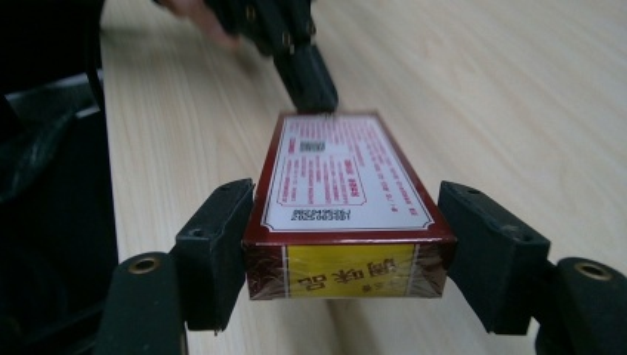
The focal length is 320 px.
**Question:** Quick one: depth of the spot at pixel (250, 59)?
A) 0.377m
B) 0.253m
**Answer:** B

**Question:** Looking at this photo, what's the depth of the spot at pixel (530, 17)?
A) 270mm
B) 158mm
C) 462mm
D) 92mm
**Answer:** A

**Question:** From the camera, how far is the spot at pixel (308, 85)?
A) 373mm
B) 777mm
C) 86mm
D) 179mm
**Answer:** D

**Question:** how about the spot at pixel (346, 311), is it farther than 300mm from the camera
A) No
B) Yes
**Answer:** A

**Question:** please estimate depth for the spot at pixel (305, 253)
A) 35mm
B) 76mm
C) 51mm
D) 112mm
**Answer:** B

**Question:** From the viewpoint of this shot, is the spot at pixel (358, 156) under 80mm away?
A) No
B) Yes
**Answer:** A

